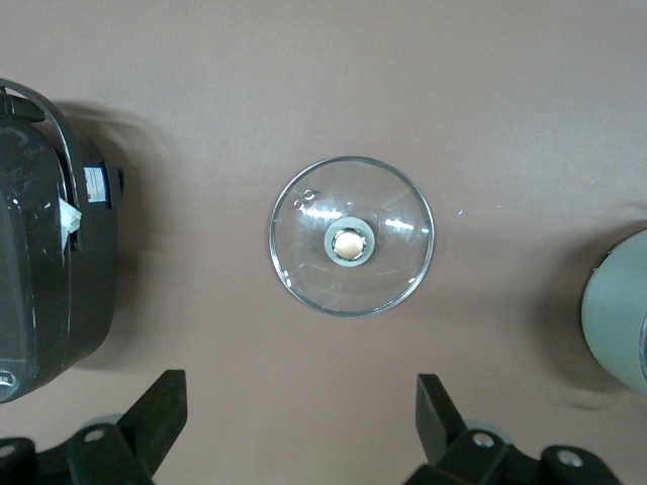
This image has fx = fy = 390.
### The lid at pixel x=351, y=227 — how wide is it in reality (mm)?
241 millimetres

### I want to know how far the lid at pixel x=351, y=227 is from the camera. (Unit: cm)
53.7 centimetres

